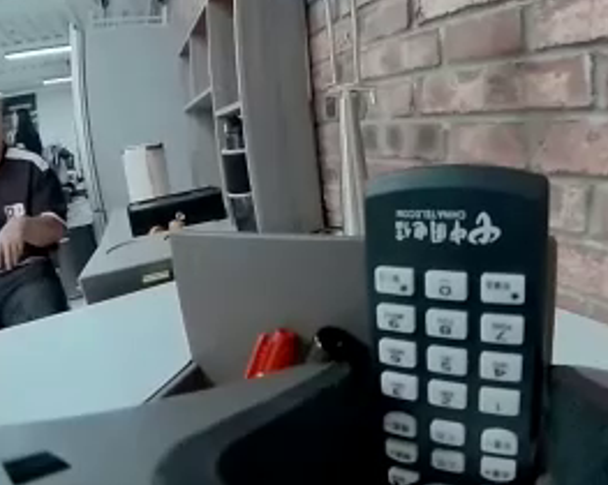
Which one is more in the foreground, the surface at <377, 40> or the surface at <206, 262>?

the surface at <206, 262>

Which one is more in the foreground, the surface at <190, 128> or the surface at <512, 63>?

the surface at <512, 63>

Which one is more in the foreground, the surface at <542, 250> or the surface at <565, 259>?

the surface at <542, 250>

In this image, is the surface at <139, 259> over 1000 millimetres away from the camera?

no

What's the as-the-crow-flies distance from the surface at <139, 259> to the surface at <190, 128>?

around 936 millimetres

